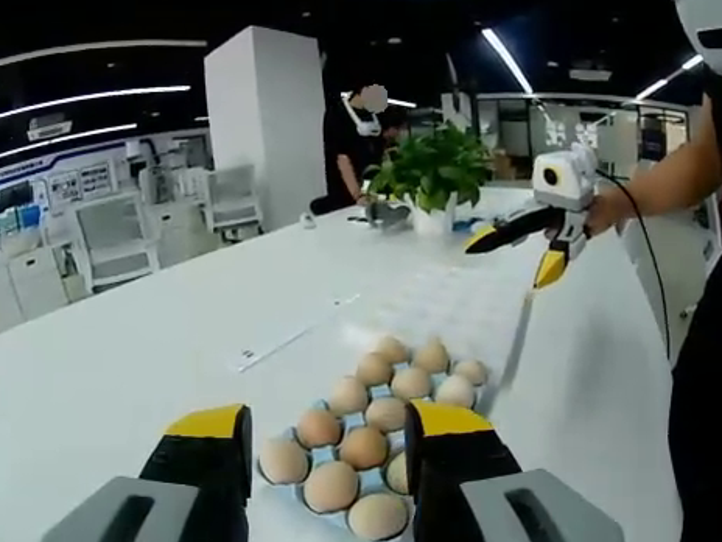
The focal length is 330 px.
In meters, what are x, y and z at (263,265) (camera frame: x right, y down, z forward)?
(-0.252, -0.013, 0.833)

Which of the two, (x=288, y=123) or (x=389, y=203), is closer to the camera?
(x=389, y=203)

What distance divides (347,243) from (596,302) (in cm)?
68.9

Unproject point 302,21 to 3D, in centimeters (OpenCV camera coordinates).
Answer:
(-57.3, -280.4, 288.9)

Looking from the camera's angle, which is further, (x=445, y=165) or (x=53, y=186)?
(x=53, y=186)

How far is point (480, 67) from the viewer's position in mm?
4543

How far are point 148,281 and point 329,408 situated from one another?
28.96 inches

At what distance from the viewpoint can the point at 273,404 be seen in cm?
35.6

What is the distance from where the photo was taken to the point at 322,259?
2.793 ft

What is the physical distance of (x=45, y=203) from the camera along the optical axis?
5313 millimetres

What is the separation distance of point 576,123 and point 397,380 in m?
6.509

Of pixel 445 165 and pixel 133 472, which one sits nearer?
pixel 133 472

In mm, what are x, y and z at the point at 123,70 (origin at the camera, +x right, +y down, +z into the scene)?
(-3199, -2758, 3026)

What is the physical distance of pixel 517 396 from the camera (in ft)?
1.093

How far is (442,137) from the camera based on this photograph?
0.836 m

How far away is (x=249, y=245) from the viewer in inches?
41.27

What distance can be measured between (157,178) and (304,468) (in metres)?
3.369

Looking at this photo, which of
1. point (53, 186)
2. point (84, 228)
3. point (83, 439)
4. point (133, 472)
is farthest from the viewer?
point (53, 186)

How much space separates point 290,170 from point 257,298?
297.0 cm

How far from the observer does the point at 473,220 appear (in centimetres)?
104.3

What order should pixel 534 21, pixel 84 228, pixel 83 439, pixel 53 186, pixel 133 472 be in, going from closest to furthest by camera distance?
pixel 133 472, pixel 83 439, pixel 84 228, pixel 534 21, pixel 53 186

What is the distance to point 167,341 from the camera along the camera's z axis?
0.485 meters

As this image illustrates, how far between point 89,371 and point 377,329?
1.539 feet
